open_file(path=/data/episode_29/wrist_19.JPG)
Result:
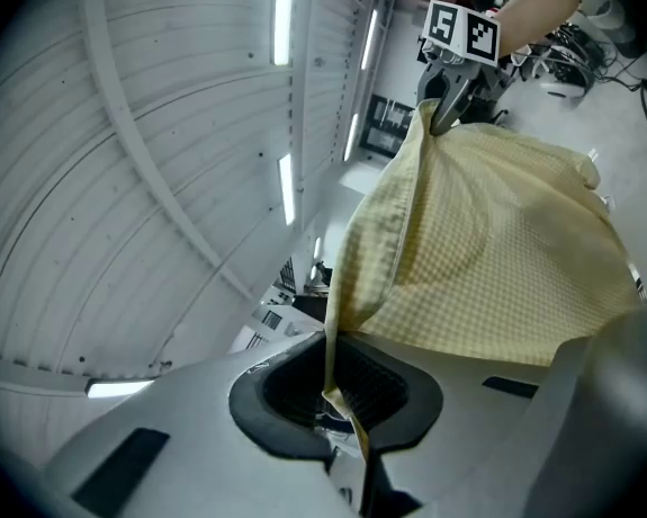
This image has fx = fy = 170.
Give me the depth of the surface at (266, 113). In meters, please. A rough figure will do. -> 1.6 metres
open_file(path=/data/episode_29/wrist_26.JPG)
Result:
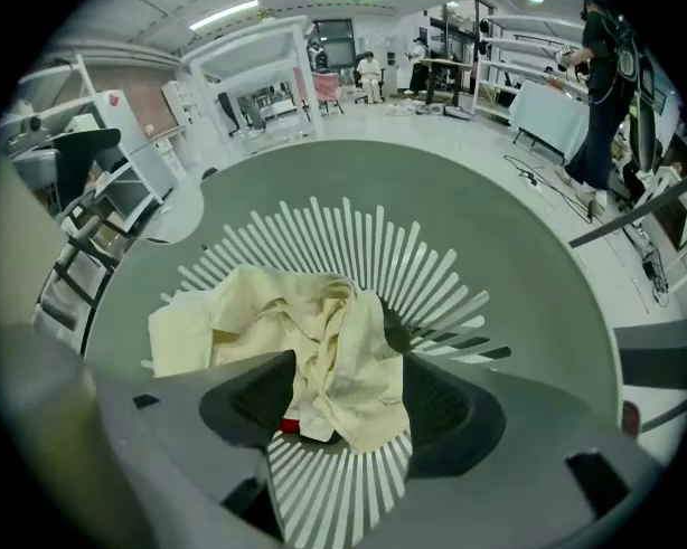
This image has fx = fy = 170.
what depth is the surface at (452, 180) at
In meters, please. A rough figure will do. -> 0.1 metres
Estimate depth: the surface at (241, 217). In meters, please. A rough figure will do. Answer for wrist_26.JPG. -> 0.2 metres
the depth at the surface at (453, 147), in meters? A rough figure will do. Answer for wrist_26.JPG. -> 0.8 metres
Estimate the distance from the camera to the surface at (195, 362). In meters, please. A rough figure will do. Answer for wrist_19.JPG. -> 2.4 metres
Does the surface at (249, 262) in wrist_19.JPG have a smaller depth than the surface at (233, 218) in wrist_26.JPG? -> no
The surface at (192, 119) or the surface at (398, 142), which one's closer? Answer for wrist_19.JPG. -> the surface at (192, 119)
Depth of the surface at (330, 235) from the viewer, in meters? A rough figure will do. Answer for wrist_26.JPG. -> 0.2 metres
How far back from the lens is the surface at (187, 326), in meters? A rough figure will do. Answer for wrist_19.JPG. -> 2.0 metres
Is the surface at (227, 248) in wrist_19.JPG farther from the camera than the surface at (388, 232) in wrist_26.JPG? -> yes
